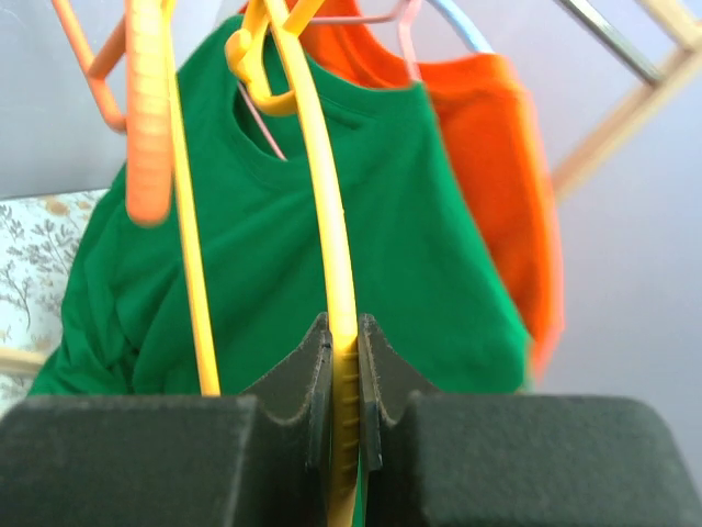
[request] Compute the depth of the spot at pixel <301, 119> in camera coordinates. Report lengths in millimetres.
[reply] 139
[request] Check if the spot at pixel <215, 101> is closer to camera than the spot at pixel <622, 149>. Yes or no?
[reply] Yes
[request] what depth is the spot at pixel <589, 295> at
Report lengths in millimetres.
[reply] 504
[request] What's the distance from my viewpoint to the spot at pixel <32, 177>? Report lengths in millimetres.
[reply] 645
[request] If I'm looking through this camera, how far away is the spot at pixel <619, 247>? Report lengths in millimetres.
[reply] 476
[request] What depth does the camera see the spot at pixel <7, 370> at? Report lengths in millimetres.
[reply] 455
